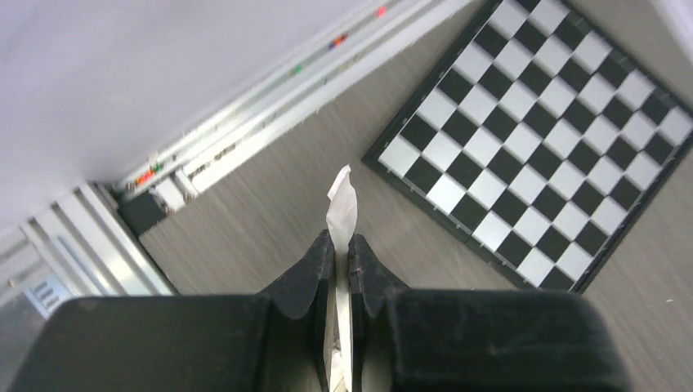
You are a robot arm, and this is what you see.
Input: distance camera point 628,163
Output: ~0.433 metres
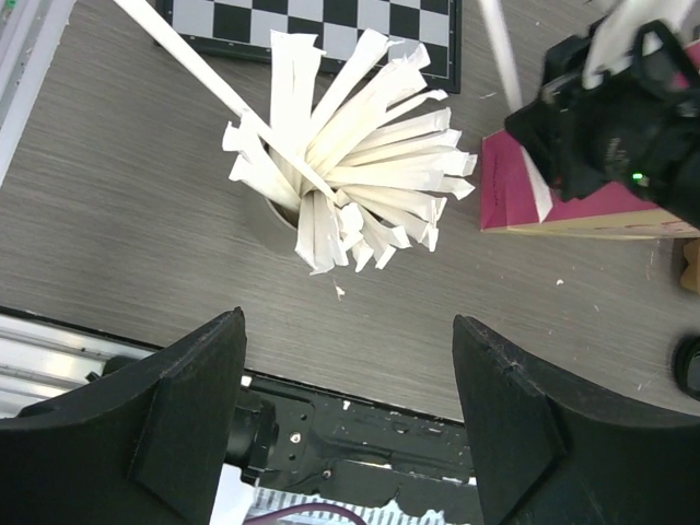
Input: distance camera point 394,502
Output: ~0.501 metres
